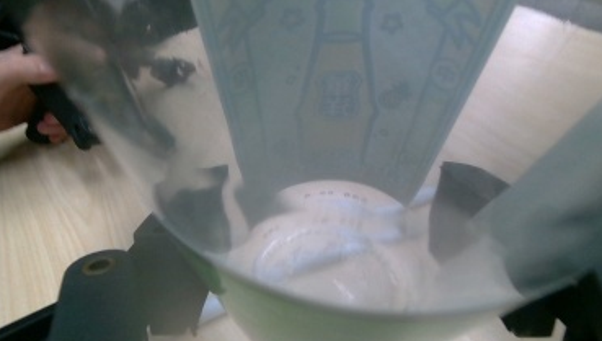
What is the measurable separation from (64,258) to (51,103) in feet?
0.376

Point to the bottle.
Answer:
[341, 95]

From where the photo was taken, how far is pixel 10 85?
255 millimetres

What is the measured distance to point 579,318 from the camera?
6.7 centimetres

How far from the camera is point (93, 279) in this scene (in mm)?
64

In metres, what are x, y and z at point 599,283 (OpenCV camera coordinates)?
(0.054, 0.020, 0.063)

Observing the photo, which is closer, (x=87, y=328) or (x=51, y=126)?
(x=87, y=328)

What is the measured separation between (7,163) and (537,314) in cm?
41.0

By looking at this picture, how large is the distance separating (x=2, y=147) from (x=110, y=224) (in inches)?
6.79

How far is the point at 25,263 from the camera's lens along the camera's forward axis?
0.256 m

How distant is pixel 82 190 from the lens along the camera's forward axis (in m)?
0.298

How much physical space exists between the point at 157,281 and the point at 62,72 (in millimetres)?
241

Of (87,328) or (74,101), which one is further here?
(74,101)

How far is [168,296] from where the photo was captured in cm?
7.7

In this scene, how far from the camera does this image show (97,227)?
271 millimetres

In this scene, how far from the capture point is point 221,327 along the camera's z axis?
0.706 feet

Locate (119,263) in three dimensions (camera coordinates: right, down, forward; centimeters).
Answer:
(-3.5, 1.8, 6.9)
